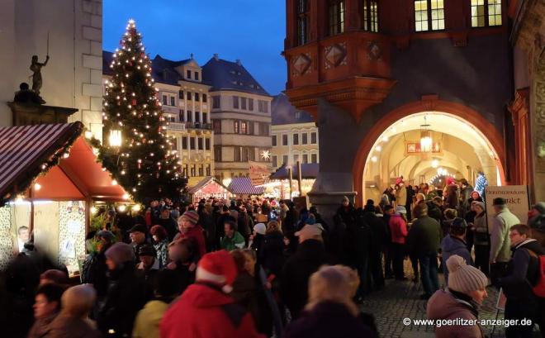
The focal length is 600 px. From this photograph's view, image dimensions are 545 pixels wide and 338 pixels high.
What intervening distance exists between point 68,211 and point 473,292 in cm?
893

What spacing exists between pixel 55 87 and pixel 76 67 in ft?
2.48

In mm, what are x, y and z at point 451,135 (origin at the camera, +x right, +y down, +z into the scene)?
(8270, -1528, 27797)

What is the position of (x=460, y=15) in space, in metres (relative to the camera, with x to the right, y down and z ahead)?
(5.76, -4.71, 18.42)

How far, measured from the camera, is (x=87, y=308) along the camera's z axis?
4.68 m

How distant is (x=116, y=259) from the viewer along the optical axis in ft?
19.6

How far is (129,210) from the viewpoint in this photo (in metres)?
18.9

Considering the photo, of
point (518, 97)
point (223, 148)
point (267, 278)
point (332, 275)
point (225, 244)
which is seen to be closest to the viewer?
point (332, 275)

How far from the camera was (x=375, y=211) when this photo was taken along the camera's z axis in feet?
49.4

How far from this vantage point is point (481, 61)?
60.3ft

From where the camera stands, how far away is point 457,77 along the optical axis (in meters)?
18.5

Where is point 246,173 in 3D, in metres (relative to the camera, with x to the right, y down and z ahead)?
(-3.32, 0.63, 76.81)

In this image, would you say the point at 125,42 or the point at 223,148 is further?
the point at 223,148

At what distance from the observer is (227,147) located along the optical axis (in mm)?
75812

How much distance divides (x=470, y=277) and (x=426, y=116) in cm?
1651

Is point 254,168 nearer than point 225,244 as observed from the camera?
No

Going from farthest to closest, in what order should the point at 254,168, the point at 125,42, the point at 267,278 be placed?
the point at 254,168 > the point at 125,42 > the point at 267,278

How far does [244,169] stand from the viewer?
77250mm

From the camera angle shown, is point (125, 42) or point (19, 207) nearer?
point (19, 207)

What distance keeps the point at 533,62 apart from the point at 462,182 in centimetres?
923

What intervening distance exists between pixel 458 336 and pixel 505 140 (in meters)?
14.6

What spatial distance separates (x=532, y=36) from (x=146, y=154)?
63.1 feet

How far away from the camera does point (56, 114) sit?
13.2 m
